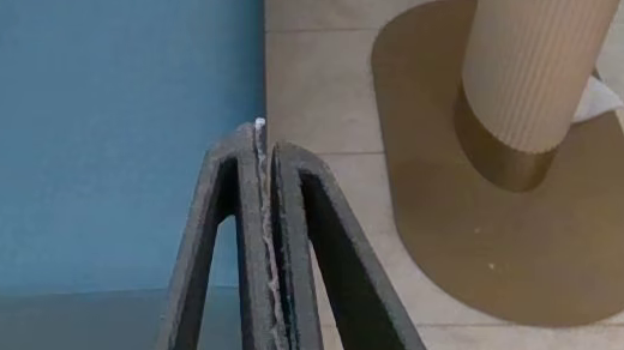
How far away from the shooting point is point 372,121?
4.283 feet

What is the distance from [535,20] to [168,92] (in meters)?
0.522

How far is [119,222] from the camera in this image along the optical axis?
633 mm

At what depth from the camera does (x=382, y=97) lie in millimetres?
1346

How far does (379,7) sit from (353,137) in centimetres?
34.3

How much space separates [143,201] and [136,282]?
7.5cm

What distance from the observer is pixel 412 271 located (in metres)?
1.125

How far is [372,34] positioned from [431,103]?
196 mm

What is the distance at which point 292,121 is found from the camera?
1.286 meters

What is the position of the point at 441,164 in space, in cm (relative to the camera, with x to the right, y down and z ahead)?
(19.0, -1.5, 125.5)

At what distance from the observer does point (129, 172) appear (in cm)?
66.7

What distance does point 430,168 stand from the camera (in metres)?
1.247

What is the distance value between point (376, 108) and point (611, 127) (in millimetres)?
365

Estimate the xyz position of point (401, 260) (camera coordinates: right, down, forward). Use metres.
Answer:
(0.119, 0.121, 1.138)

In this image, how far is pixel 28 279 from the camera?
0.598m

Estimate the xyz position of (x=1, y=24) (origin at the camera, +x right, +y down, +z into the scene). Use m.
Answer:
(-0.329, -0.160, 0.791)

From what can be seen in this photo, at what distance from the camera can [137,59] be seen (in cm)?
76.3
